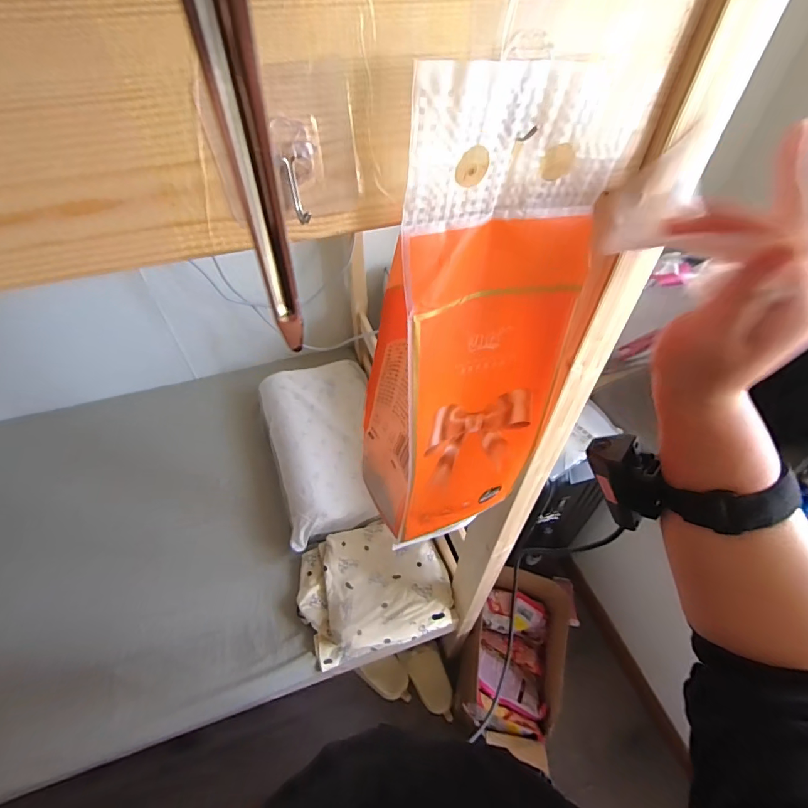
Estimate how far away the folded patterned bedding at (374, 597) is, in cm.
89.1
